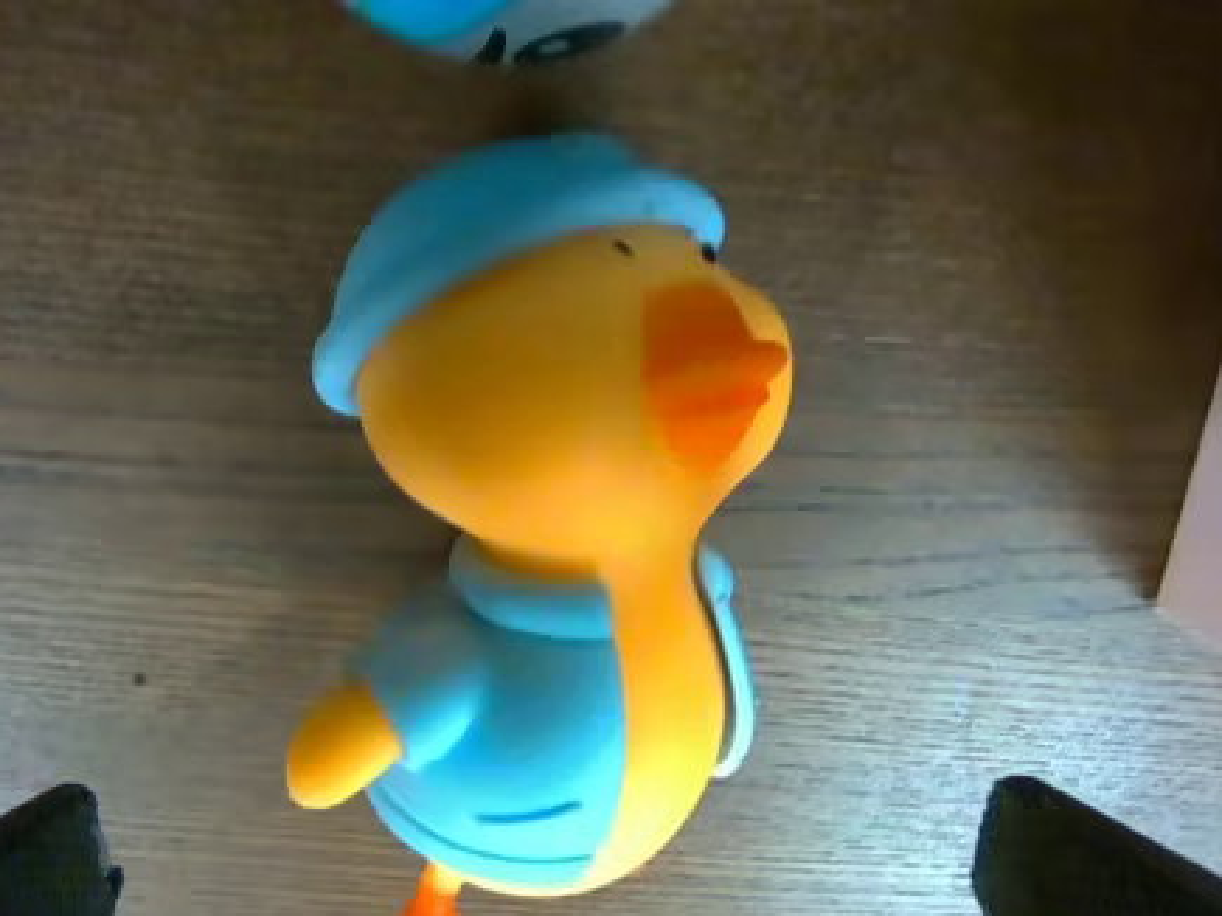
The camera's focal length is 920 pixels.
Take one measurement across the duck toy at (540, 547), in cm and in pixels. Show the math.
Actual span ≈ 9.4 cm
Edges: (518, 895), (567, 136)
Span in the image = sqrt((567 - 518)^2 + (895 - 136)^2) = 761 px
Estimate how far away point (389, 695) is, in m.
0.107
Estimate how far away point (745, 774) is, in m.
0.173
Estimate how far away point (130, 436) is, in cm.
14.6
